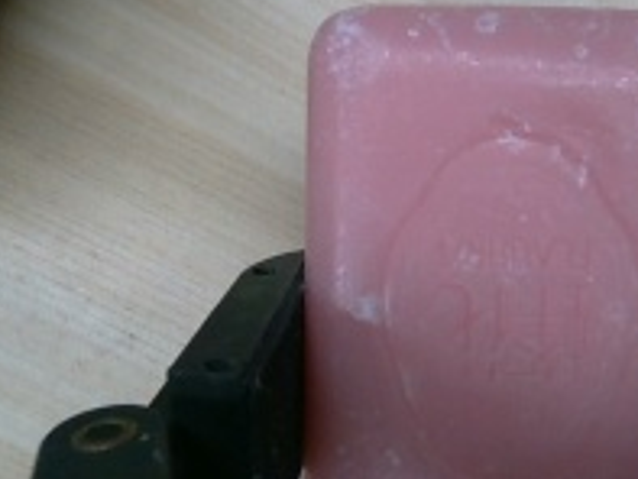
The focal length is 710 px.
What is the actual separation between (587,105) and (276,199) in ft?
0.310

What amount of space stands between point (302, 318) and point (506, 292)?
1.00 inches

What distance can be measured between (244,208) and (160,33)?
4.2 centimetres

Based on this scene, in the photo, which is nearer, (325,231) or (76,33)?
(325,231)

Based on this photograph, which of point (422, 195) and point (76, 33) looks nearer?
point (422, 195)

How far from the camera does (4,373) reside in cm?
17.1

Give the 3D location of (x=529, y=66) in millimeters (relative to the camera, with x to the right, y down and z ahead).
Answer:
(23, -19, 76)

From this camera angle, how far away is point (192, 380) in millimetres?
71

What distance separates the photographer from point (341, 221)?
0.081 meters

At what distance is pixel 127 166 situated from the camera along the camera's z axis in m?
0.165

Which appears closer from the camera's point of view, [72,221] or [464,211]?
[464,211]

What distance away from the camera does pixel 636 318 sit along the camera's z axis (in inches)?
2.97

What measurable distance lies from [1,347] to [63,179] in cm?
4.0

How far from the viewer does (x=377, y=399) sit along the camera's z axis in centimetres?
8.1

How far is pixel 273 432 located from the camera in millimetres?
76

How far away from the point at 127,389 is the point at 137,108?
0.206 ft

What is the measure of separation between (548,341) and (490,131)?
0.025 m

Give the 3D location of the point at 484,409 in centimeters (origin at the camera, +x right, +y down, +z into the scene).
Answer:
(1.9, 1.9, 7.8)

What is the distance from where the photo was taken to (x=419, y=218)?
0.079 meters

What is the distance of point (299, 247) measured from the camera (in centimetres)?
16.1

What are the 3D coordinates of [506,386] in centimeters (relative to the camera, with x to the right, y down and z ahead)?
(2.1, 1.7, 7.7)
